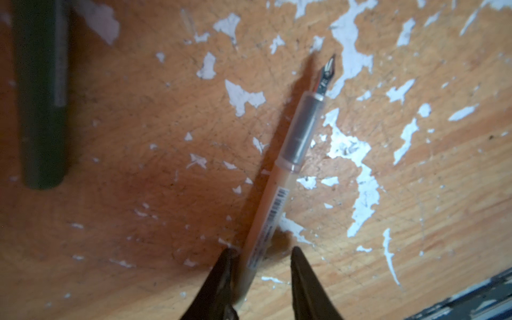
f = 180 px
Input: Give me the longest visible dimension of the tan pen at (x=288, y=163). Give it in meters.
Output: 0.118
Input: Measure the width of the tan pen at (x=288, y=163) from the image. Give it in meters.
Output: 0.011
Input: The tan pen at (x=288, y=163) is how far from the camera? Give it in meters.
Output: 0.076
